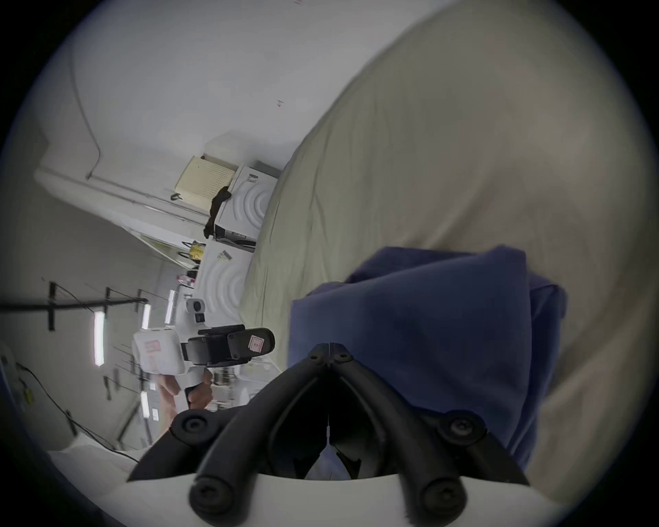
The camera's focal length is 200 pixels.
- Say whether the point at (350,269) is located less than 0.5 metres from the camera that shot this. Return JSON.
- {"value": true}
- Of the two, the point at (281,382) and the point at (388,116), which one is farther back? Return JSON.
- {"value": "point at (388,116)"}
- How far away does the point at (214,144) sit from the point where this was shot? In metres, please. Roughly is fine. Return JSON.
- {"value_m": 1.27}
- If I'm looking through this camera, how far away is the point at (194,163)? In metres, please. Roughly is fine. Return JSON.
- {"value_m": 1.30}
